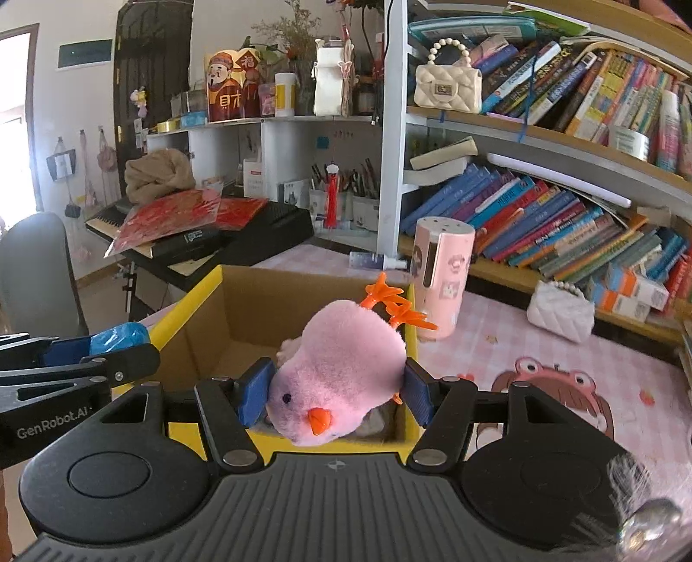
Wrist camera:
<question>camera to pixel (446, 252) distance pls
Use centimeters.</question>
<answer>38.5 cm.</answer>
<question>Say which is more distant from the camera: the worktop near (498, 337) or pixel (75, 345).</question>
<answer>The worktop near (498, 337).</answer>
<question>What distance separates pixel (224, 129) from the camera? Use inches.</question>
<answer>42.0 in.</answer>
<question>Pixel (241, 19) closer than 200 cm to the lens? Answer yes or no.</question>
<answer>Yes.</answer>
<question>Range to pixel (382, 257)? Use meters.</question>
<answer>0.630 m.</answer>
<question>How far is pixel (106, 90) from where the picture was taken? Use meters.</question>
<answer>1.608 m.</answer>
